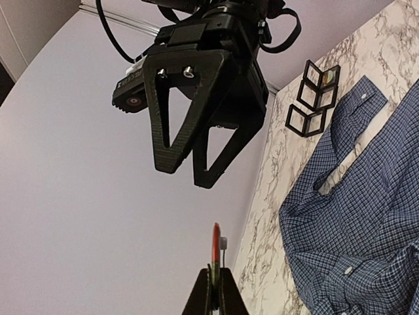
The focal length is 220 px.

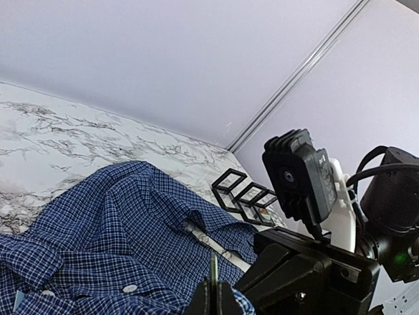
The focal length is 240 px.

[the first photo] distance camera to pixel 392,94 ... 0.322 meters
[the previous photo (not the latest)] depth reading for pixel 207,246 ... 0.661 meters
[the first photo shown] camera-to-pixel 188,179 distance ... 0.691 meters
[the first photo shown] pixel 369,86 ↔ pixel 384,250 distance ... 0.334 meters
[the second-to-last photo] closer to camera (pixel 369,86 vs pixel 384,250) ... pixel 384,250
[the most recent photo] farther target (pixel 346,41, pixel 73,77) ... pixel 346,41
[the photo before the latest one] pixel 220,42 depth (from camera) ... 0.128 meters
